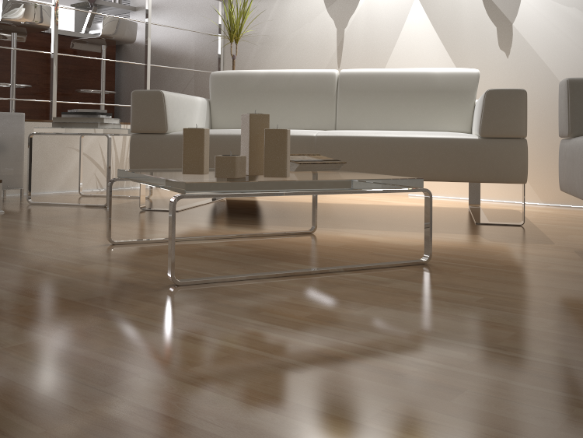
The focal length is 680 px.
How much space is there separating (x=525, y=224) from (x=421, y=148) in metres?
0.58

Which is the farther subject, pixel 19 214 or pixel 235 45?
pixel 235 45

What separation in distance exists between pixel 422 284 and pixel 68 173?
3083 millimetres

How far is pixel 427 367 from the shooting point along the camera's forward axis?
3.72 feet

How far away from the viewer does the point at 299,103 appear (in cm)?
359

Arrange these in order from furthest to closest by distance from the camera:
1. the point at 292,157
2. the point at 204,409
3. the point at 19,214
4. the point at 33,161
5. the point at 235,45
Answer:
the point at 235,45, the point at 33,161, the point at 19,214, the point at 292,157, the point at 204,409

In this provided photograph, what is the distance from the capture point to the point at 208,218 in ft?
10.0

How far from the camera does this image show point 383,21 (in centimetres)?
441

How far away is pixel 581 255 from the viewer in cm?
223

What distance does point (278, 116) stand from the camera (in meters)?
3.61

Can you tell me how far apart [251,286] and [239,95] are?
215 cm

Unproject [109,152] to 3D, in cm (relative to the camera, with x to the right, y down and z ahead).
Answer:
(-92, -33, 342)

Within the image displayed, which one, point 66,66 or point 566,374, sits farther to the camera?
point 66,66

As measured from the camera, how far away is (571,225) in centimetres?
302

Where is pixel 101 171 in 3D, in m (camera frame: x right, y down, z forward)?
(-1.25, -0.31, 4.46)

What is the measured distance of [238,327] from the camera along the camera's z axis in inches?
52.6

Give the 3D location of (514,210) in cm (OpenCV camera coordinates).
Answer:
(117, -5, 361)

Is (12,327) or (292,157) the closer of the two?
(12,327)

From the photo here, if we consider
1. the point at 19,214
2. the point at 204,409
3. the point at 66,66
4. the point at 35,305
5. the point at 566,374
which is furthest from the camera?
the point at 66,66

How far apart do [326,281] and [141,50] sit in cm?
465

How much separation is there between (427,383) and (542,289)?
2.56 feet

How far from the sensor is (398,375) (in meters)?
1.10

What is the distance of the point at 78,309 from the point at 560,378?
0.92 meters
